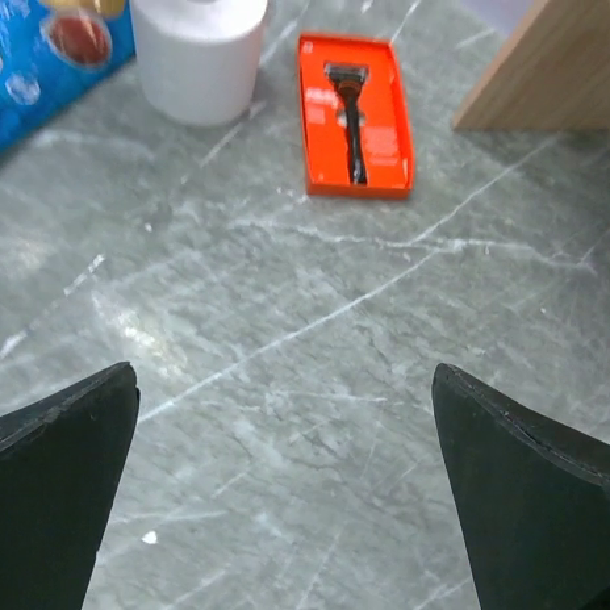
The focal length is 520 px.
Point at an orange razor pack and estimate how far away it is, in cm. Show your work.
Pixel: (358, 132)
Opposite edges: (303, 119), (407, 112)
Apparent size = sqrt((407 - 303)**2 + (119 - 112)**2) = 104 px
Actual size ~ 10.2 cm
Distance = focal length * actual size / apparent size = 520 * 10.2 / 104 = 51.0 cm
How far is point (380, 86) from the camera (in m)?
0.515
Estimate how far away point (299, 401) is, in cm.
41.5
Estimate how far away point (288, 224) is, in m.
0.463
